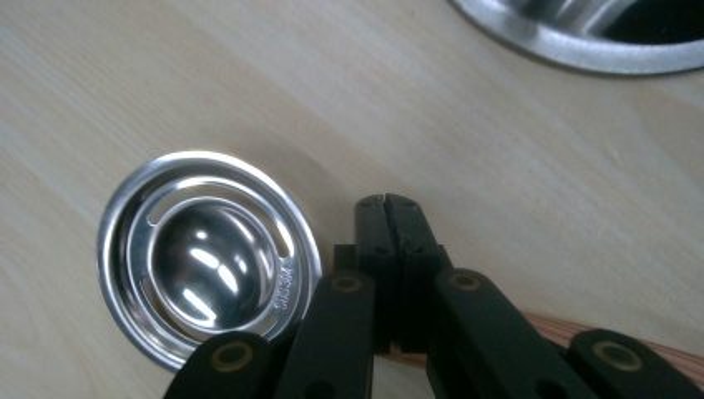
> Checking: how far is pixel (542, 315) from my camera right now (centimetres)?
~11.6 cm.
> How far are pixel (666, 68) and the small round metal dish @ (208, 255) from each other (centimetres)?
~15.4 cm.
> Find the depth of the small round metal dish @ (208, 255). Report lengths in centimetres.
~11.9 cm.
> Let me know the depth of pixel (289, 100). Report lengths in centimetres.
~12.3 cm.
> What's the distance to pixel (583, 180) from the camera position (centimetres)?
~11.3 cm.
